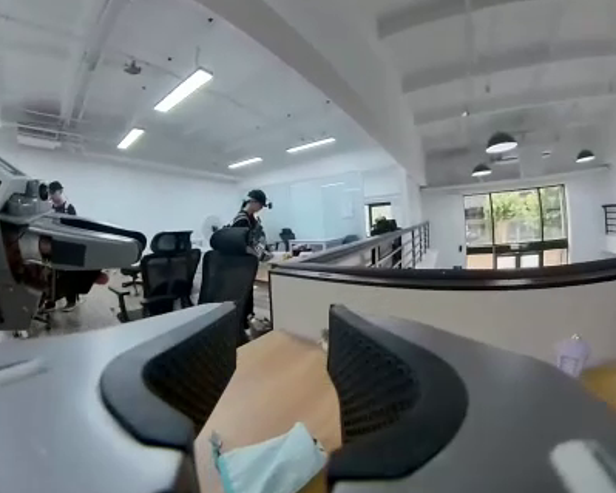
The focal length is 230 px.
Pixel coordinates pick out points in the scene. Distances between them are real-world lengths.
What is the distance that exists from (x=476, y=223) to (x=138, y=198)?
28.950 feet

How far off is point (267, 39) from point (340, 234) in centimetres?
493.0

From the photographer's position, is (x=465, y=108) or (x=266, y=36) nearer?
(x=266, y=36)

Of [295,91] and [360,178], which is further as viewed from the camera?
[360,178]

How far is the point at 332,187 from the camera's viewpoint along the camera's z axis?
570.8cm

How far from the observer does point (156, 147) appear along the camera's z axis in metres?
4.69

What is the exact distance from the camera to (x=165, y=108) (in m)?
2.49

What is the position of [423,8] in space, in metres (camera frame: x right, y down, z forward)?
(1.593, -2.866, 1.841)

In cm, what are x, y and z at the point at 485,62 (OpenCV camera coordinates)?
(315.7, -288.5, 267.2)

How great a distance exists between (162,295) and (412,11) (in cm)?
406.6

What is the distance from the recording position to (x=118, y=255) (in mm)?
165

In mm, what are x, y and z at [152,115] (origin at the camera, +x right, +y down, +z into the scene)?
(-3347, -2687, 3782)

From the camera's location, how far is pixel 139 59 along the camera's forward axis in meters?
2.17

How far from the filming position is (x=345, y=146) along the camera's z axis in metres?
5.47

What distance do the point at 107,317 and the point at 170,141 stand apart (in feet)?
14.55

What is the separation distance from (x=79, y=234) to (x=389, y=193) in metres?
5.83

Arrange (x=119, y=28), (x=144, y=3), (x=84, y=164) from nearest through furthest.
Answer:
(x=144, y=3) < (x=119, y=28) < (x=84, y=164)

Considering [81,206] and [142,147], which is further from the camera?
[142,147]

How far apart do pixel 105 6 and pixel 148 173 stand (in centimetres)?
417.3

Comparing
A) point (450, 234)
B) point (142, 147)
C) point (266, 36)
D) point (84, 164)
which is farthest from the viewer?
point (450, 234)

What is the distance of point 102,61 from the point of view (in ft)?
6.25

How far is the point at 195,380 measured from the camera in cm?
7.4

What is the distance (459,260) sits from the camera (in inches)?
241.34
